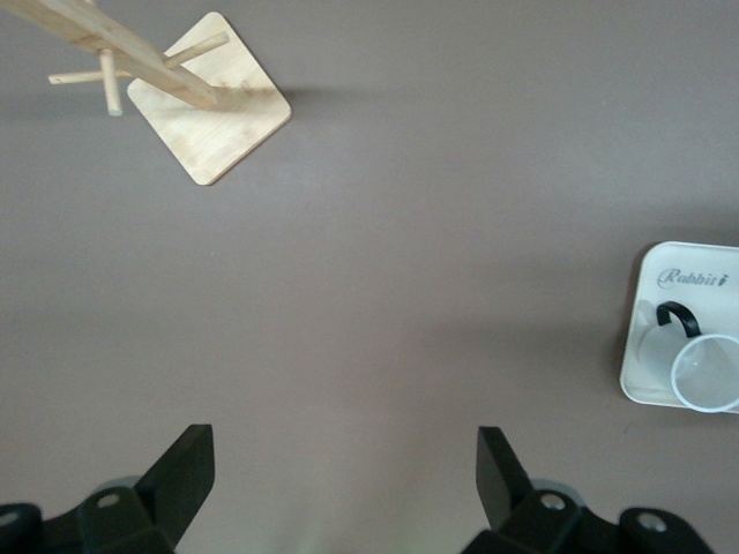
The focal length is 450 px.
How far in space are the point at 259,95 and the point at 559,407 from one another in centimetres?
58.5

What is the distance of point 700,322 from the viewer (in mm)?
593

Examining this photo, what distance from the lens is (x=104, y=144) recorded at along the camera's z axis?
1.969ft

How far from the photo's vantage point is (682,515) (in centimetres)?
64.0

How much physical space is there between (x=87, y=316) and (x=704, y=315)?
0.86m

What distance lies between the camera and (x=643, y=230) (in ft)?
1.91

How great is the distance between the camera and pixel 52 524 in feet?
0.34

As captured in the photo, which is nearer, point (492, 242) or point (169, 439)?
point (492, 242)

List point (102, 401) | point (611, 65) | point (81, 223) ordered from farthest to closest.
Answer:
point (102, 401), point (81, 223), point (611, 65)

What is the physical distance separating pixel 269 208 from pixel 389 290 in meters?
0.20

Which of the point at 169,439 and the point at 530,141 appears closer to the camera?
the point at 530,141

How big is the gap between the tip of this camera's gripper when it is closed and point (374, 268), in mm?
451

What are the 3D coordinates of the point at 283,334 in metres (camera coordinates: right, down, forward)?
(-0.126, 0.073, 0.629)

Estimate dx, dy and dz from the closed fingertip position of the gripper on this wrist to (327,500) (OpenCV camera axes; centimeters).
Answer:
(-5.8, 26.5, 50.3)

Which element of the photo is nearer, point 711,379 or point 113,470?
point 711,379

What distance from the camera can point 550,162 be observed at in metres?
0.57

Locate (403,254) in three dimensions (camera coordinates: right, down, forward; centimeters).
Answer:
(4.1, -3.7, 60.3)

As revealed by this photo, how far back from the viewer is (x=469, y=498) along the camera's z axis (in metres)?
0.65

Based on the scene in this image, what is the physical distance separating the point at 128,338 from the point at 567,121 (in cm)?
66.9

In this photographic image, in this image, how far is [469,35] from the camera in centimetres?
55.4

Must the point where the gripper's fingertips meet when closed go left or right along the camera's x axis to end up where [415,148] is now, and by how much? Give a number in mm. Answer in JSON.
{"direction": "right", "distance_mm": 65}

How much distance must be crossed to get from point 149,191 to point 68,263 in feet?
0.53

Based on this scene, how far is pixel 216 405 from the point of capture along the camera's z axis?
65.2 cm

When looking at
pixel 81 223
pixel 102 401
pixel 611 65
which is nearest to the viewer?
pixel 611 65

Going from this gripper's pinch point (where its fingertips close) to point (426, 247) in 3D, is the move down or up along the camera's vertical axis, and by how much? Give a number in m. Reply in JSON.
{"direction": "up", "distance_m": 0.108}

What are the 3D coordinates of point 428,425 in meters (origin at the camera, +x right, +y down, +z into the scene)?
(0.080, 0.205, 0.639)

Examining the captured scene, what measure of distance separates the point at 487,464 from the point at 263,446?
1.927 ft
